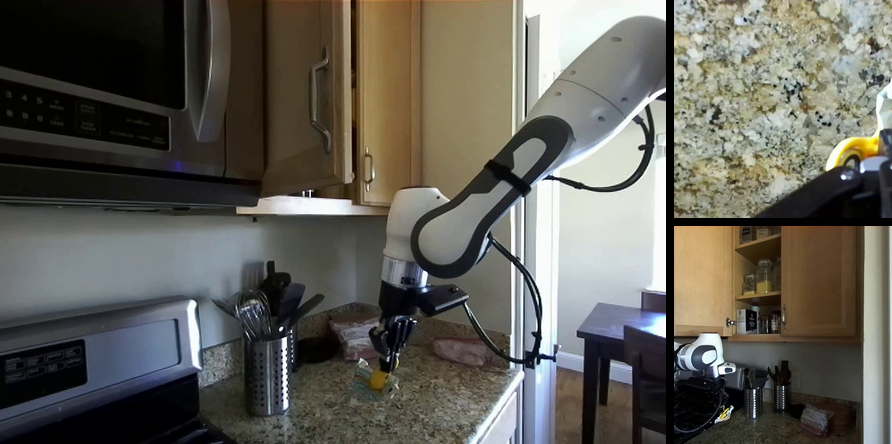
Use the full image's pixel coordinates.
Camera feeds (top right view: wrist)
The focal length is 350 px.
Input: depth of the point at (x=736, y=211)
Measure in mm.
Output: 427
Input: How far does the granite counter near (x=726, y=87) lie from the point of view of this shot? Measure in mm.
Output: 348
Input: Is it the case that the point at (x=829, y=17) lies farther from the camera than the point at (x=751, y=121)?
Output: No
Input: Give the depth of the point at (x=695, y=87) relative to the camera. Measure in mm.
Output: 352
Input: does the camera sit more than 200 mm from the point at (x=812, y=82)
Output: Yes
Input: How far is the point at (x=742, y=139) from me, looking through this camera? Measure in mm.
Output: 375
